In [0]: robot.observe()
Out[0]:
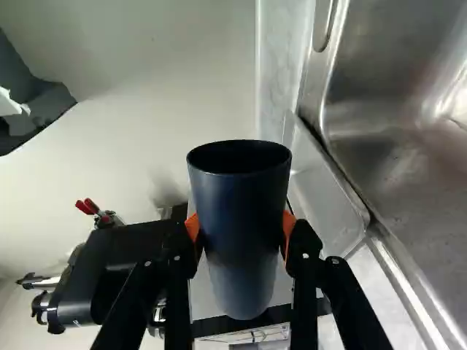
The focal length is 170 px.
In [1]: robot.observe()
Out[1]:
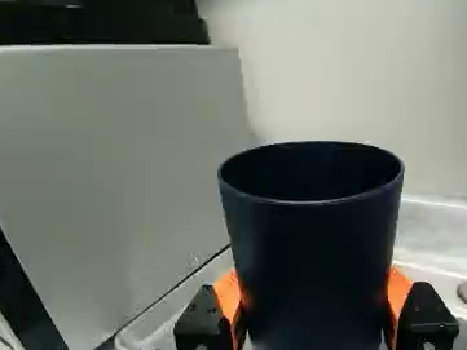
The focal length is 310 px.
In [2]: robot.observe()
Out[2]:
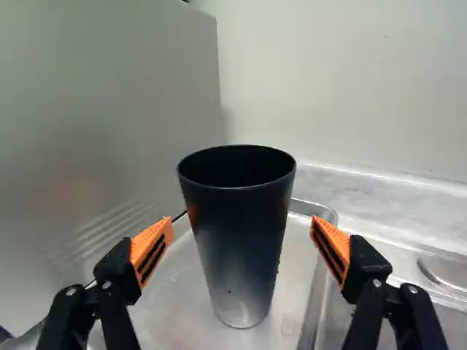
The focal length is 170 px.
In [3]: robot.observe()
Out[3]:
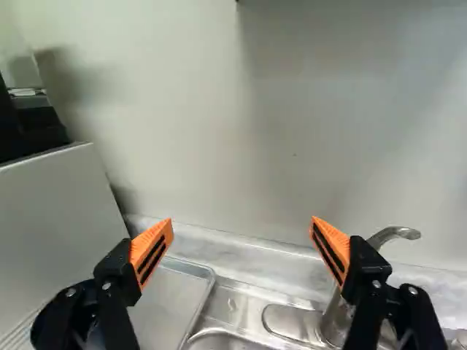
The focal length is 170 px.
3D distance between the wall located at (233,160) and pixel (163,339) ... 355 mm
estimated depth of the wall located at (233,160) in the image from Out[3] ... 344 mm
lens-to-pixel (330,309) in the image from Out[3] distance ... 280 mm
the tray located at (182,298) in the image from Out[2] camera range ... 206 mm
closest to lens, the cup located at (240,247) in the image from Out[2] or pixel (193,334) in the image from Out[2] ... the cup located at (240,247) in the image from Out[2]
